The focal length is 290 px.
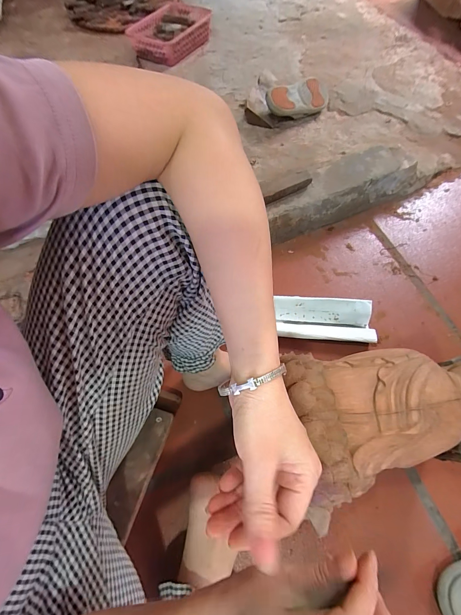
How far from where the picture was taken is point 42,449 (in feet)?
0.763

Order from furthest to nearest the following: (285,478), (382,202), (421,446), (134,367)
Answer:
(382,202), (421,446), (134,367), (285,478)

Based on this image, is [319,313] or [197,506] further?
[319,313]

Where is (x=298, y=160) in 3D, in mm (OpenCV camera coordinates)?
(200, -435, 843)

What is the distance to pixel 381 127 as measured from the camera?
95.9cm

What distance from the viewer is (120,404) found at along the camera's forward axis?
322 millimetres

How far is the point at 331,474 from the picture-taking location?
0.332m

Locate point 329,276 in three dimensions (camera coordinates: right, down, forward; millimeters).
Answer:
(245, -76, 703)

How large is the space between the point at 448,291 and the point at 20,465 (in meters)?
0.827

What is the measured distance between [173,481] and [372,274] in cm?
63.1

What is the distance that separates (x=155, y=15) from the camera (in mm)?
1290

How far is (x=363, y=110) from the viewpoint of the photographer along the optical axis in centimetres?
103.7

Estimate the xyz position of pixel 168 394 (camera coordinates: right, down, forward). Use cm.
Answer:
(-11.8, 16.6, 54.6)

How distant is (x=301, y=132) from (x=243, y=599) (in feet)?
3.627

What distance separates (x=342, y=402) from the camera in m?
0.372

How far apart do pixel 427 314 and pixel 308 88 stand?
83.4cm

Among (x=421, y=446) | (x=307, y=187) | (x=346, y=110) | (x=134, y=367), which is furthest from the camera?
(x=346, y=110)

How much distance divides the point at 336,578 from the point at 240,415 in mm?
131

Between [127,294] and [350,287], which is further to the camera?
[350,287]

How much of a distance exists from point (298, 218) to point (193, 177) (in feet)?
1.804

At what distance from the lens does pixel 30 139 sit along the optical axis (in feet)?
0.484

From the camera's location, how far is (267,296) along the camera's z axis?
22.3 cm

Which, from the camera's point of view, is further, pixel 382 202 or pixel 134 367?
pixel 382 202
